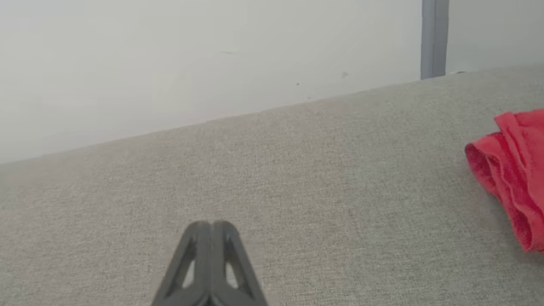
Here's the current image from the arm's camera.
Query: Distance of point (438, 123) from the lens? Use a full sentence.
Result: Point (438, 123) has a depth from the camera of 36.0 centimetres.
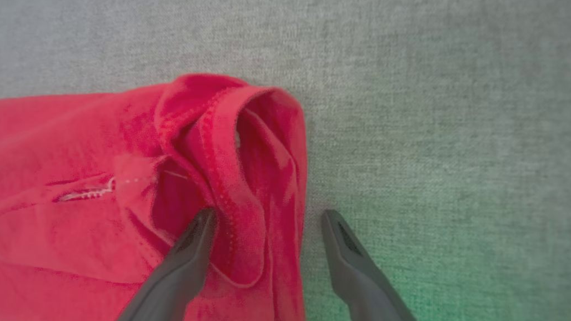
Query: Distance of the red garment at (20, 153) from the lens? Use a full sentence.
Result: The red garment at (20, 153) has a depth from the camera of 11.6 centimetres.
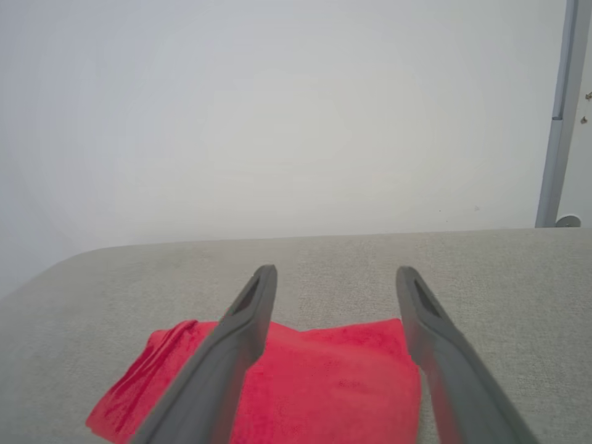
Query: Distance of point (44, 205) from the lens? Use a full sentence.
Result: Point (44, 205) has a depth from the camera of 76.2 centimetres.
